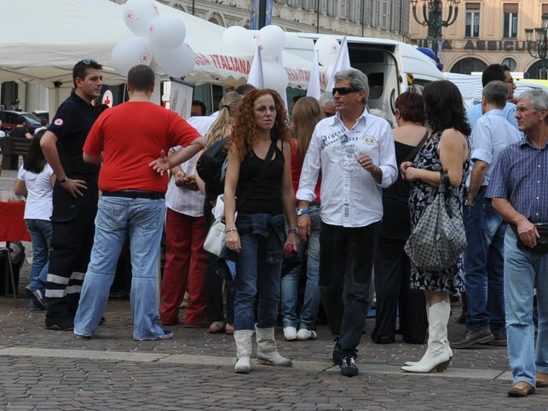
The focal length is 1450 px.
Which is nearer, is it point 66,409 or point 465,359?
point 66,409

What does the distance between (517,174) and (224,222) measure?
6.52ft

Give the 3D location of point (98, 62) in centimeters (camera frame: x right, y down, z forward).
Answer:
(-150, -123, 1251)

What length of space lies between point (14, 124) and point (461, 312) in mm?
28769

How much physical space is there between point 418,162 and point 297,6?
57902 mm

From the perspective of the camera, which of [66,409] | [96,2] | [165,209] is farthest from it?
[96,2]

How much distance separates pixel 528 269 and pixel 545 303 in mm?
282

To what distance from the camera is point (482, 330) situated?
11.1 metres

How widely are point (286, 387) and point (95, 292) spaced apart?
242 centimetres

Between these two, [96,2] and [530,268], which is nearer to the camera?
[530,268]

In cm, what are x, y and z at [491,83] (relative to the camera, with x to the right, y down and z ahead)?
(178, -100, 1181)

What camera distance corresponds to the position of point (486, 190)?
373 inches

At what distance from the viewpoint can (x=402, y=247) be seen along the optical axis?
9.95 metres

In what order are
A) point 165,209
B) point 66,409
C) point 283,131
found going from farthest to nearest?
point 165,209 → point 283,131 → point 66,409

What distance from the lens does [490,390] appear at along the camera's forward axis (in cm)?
881

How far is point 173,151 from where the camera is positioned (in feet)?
34.7

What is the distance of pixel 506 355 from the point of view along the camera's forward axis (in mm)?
10548

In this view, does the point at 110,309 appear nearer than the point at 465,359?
No

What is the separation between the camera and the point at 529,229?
856 cm

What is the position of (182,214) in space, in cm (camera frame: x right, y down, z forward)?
(-72, 7, 1161)

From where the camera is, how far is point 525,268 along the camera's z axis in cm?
874

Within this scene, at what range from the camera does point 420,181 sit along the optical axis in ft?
31.7

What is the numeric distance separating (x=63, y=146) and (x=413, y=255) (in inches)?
135
